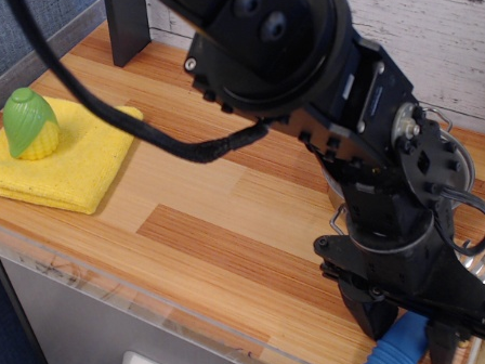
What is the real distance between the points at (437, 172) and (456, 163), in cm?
2.1
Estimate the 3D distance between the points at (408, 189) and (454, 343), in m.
0.107
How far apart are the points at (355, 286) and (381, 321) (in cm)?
4.5
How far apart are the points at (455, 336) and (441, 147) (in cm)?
10.2
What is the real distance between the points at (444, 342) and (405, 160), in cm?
12.8
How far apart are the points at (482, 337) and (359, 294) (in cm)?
6.5
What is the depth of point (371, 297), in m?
0.372
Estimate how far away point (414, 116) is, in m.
0.255
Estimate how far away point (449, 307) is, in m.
0.317
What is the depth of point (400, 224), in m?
0.287
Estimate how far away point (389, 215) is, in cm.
28.5
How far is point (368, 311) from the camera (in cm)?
37.4
